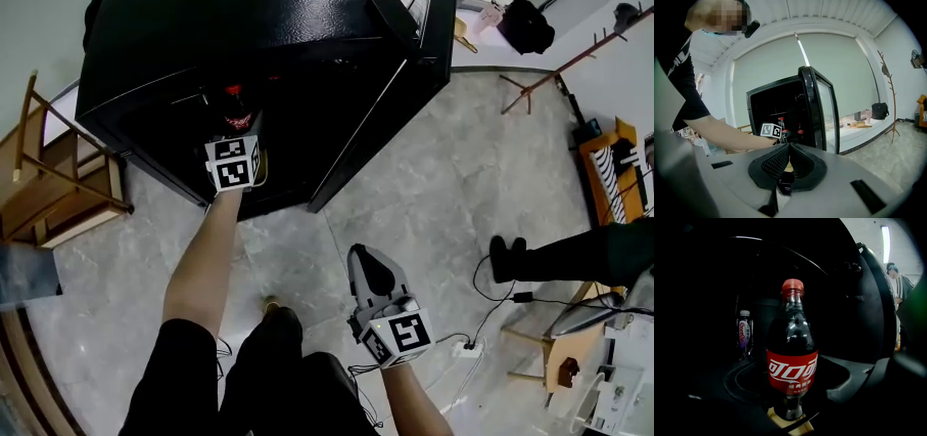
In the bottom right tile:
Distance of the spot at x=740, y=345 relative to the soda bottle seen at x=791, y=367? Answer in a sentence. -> In the real scene, the soda bottle seen at x=791, y=367 and the spot at x=740, y=345 are separated by 7.7 inches, point to point.
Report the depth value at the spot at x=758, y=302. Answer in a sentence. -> The depth of the spot at x=758, y=302 is 9.4 inches.
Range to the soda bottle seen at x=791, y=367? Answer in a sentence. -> The depth of the soda bottle seen at x=791, y=367 is 2.0 inches.
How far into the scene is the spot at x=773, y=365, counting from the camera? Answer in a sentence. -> The spot at x=773, y=365 is at a depth of 2.2 inches.
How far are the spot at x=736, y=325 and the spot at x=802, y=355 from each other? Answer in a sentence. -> From the spot at x=736, y=325 to the spot at x=802, y=355 it is 8.3 inches.
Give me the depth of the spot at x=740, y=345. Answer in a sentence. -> The distance between the lens and the spot at x=740, y=345 is 6.5 inches.
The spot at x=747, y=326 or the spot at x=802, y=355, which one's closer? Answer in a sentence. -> Checking the spot at x=802, y=355 against the spot at x=747, y=326, the one with less depth is the spot at x=802, y=355.
